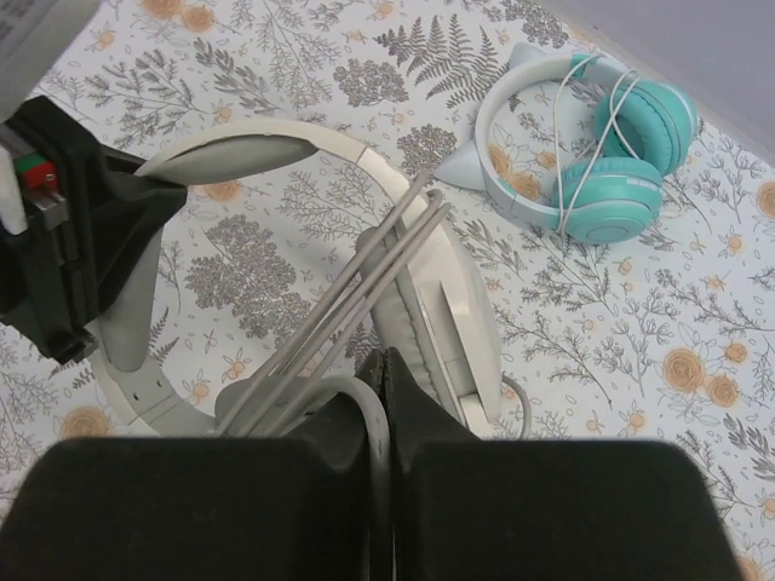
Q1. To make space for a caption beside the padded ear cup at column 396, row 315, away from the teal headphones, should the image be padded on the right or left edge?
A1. Left.

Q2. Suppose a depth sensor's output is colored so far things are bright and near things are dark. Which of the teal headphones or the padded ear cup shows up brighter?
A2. The teal headphones.

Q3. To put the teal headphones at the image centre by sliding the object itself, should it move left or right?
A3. Left.

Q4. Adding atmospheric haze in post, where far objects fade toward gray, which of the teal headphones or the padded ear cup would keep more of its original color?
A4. The padded ear cup.

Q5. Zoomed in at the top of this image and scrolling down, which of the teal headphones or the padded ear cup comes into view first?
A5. The teal headphones.

